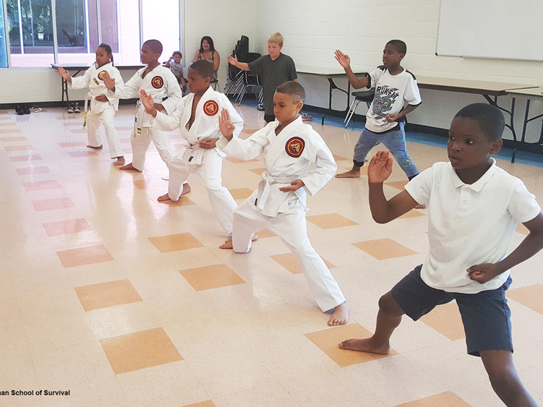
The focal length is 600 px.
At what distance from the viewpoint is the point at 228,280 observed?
3191mm

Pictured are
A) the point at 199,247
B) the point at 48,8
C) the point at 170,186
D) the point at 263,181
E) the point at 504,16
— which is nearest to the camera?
the point at 263,181

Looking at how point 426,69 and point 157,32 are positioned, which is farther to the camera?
point 157,32

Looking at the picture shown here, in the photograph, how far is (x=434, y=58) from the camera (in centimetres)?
770

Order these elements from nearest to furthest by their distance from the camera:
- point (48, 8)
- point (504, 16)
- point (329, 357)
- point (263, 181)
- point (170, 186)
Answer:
point (329, 357)
point (263, 181)
point (170, 186)
point (504, 16)
point (48, 8)

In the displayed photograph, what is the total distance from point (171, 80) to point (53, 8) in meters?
5.66

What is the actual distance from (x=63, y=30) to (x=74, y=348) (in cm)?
862

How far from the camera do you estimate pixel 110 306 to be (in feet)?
9.29

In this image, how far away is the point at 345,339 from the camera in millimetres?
2594

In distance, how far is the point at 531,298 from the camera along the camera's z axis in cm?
307

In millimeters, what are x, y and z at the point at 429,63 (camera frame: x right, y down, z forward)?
(2051, -1826, 7778)

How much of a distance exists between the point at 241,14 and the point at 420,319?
9478 mm

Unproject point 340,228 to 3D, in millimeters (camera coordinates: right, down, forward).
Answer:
(477, 171, 4143)

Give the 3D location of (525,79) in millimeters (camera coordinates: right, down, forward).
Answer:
(2840, -1384, 6701)

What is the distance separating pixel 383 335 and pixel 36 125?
688 cm

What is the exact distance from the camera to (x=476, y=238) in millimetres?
1870

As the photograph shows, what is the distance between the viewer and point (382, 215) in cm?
201

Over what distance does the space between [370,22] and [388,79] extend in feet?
12.9

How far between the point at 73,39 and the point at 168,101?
18.6ft

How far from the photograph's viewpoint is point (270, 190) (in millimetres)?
2926

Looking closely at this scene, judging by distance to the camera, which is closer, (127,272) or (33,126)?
(127,272)

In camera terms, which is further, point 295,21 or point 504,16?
point 295,21

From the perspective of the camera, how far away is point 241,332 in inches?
103
